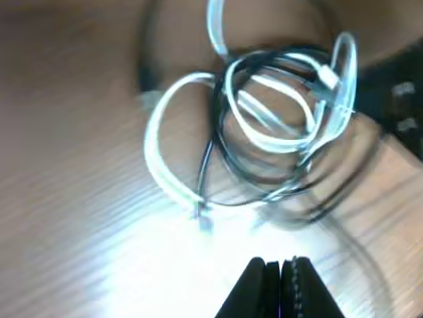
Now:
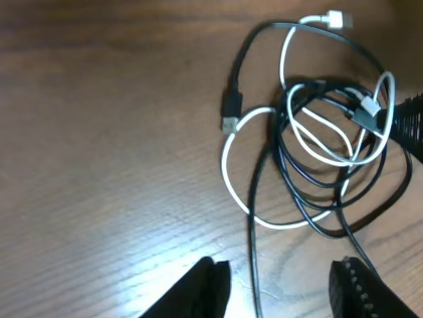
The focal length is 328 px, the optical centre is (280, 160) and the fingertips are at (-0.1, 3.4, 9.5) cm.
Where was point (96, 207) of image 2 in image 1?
[6, 214]
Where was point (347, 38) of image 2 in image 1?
out of view
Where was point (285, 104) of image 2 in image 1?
[224, 83]
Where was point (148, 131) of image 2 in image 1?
[48, 119]
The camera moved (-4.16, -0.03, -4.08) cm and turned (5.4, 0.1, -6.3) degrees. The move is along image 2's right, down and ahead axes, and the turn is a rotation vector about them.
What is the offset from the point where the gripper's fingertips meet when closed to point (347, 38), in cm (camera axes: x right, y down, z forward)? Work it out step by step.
In image 1: out of view, so can't triangulate
Depth ≈ 30.8 cm
Right of the camera = (x − centre x) × depth ÷ focal length = (347 − 280) × 30.8 ÷ 328 = 6.3 cm
Down from the camera = (y − centre y) × depth ÷ focal length = (38 − 160) × 30.8 ÷ 328 = -11.5 cm
From the fingertips = (right, down, depth) − fingertips = (6.3, -11.5, 30.8) − (-0.1, 3.4, 9.5) = (6.4, -14.9, 21.3) cm
Between the fingers? no
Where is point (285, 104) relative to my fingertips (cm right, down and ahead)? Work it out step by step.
In image 1: (224, 83)
Lens distortion: small
Without the rotation = (224, 83) rotated by (-5.4, -0.1, 6.3) degrees = (231, 109)
Disparity in x = 231 − 285 = -54 px
Pixels from centre = 231 − 280 = -49 px
Depth = (focal length × move right − pixels from centre × move ahead) ÷ disparity = (328 × (-4.16) − (-49) × (-4.08)) ÷ (-54) = (-1364.48 − 199.92) ÷ (-54) = -1564.4 ÷ (-54) = 29.0 cm
Right of the camera = (x − centre x) × depth ÷ focal length = (285 − 280) × 29.0 ÷ 328 = 0.4 cm
Down from the camera = (y − centre y) × depth ÷ focal length = (104 − 160) × 29.0 ÷ 328 = -5.0 cm
From the fingertips = (right, down, depth) − fingertips = (0.4, -5.0, 29.0) − (-0.1, 3.4, 9.5) = (0.5, -8.4, 19.5) cm
Between the fingers? no
